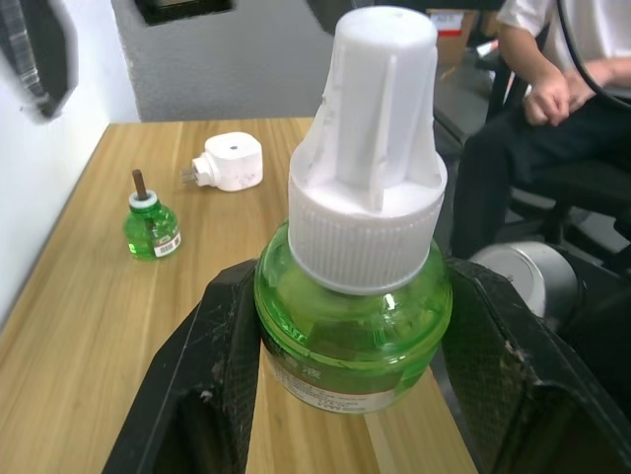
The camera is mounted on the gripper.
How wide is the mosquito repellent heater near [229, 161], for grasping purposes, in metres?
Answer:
0.071 m
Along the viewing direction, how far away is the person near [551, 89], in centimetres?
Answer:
84.3 cm
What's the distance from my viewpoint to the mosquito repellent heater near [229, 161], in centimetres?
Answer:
39.0 cm
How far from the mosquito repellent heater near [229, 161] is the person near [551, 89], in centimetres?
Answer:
79.2 cm
